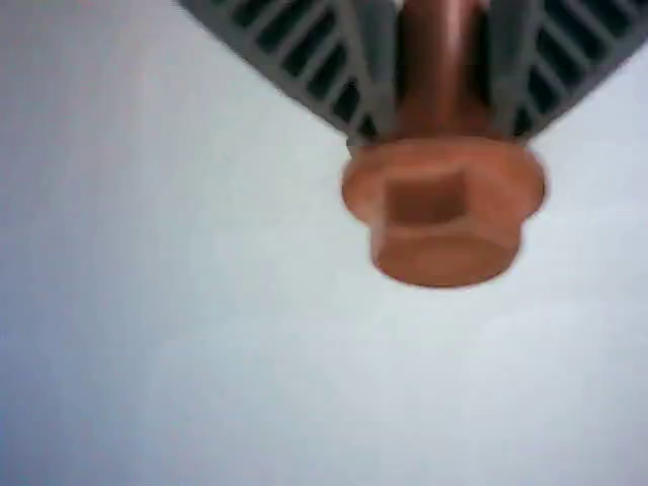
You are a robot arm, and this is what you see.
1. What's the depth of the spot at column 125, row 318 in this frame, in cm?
23.0 centimeters
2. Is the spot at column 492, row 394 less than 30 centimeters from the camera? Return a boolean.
true
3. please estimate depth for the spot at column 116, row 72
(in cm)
20.2 centimeters
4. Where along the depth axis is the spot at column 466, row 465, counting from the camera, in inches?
9.7 inches
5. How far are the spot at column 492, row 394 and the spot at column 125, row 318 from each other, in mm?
192 millimeters
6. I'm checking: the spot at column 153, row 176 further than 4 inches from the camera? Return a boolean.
true
